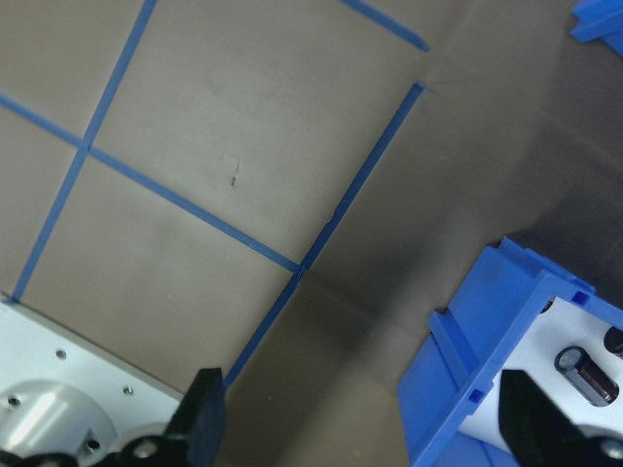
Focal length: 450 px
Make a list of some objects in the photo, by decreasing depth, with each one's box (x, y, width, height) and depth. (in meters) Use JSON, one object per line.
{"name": "silver metal plate", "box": [0, 303, 182, 135], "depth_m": 0.475}
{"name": "blue plastic object", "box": [398, 238, 225, 229], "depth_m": 0.349}

